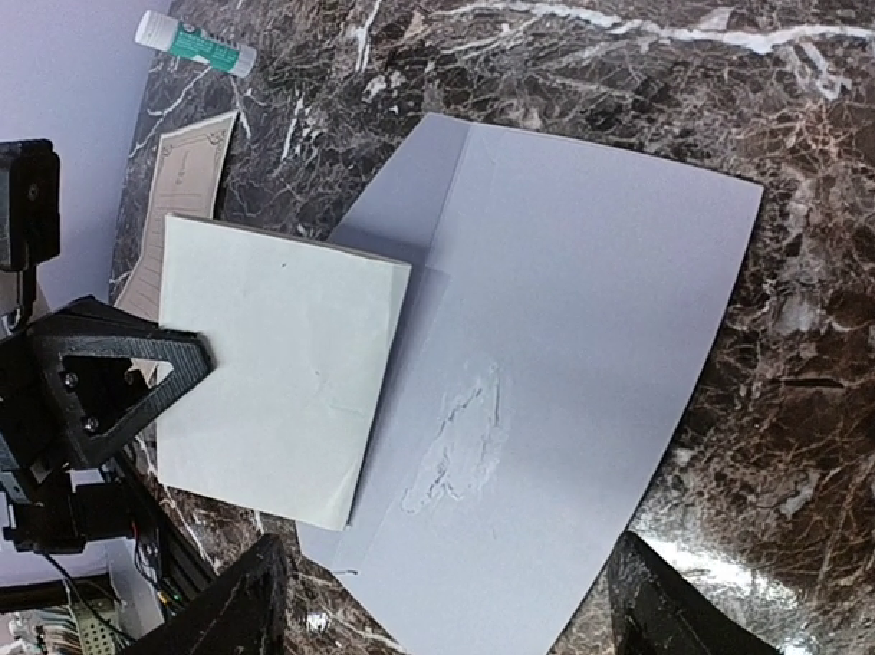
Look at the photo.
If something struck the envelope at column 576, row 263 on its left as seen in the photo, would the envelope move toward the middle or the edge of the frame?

the edge

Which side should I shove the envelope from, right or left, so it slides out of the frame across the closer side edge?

left

